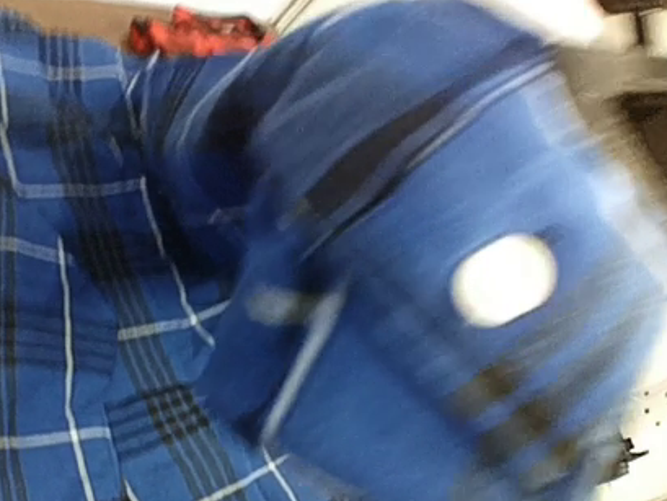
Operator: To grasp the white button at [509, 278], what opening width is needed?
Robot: Around 1.3 centimetres
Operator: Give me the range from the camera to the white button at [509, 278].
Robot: Around 8.5 centimetres
